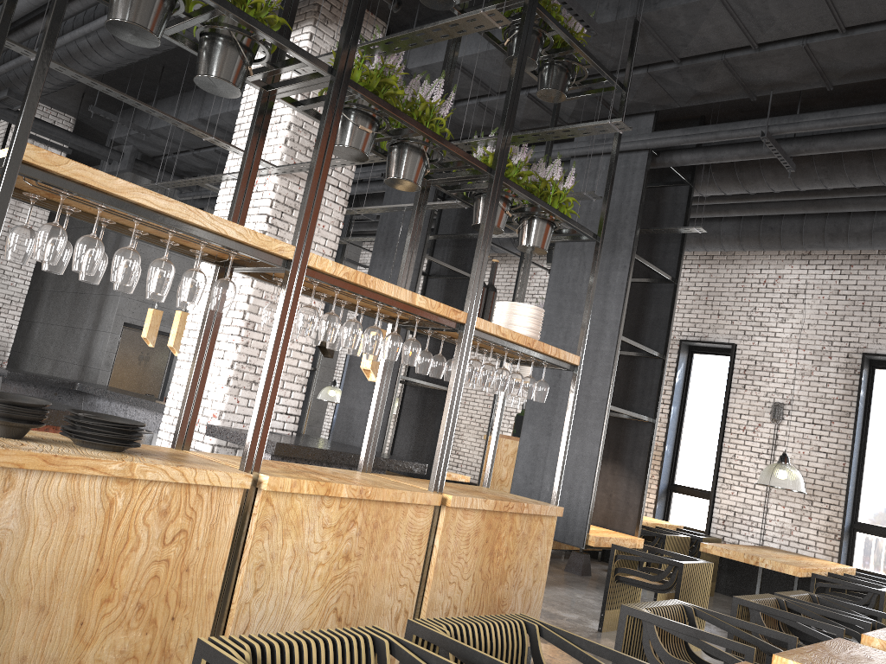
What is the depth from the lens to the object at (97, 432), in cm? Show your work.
Opposite edges: (61, 430), (143, 433)
Physical span across the line of sight ≈ 32.7 cm
Span in pixels = sqrt((143 - 61)^2 + (433 - 430)^2) = 82 px
Focal length ≈ 770 px
Distance from the camera = focal length * physical span / span in pixels = 770 * 32.7 / 82 = 307.1 cm
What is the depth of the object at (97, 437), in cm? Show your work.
Opposite edges: (61, 432), (142, 440)
Physical span across the line of sight ≈ 32.2 cm
Span in pixels = sqrt((142 - 61)^2 + (440 - 432)^2) = 81 px
Distance from the camera = focal length * physical span / span in pixels = 770 * 32.2 / 81 = 306.1 cm
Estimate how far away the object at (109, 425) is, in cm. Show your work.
Opposite edges: (63, 419), (144, 430)
Physical span across the line of sight ≈ 32.6 cm
Span in pixels = sqrt((144 - 63)^2 + (430 - 419)^2) = 82 px
Distance from the camera = focal length * physical span / span in pixels = 770 * 32.6 / 82 = 306.1 cm
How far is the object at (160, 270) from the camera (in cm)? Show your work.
Opposite edges: (171, 237), (152, 301)
Physical span across the line of sight ≈ 29.3 cm
Span in pixels = sqrt((171 - 152)^2 + (301 - 237)^2) = 67 px
Distance from the camera = focal length * physical span / span in pixels = 770 * 29.3 / 67 = 336.7 cm
